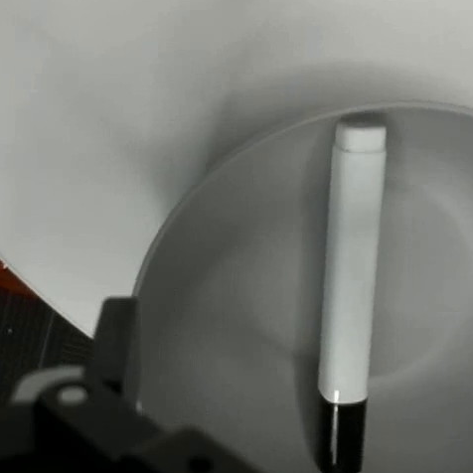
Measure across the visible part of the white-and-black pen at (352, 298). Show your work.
True size ≈ 1.8 cm
Edge pixels: (322, 296), (373, 300)
Size in pixels = sqrt((373 - 322)^2 + (300 - 296)^2) = 51 px
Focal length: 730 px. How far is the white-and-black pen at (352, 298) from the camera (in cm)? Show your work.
Depth = focal length * true size / size in pixels = 730 * 1.8 / 51 = 25.8 cm
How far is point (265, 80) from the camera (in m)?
0.278
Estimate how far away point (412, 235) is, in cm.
28.9
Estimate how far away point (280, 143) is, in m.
0.248
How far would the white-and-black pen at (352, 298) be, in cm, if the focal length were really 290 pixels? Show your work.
Depth = focal length * true size / size in pixels = 290 * 1.8 / 51 = 10.2 cm
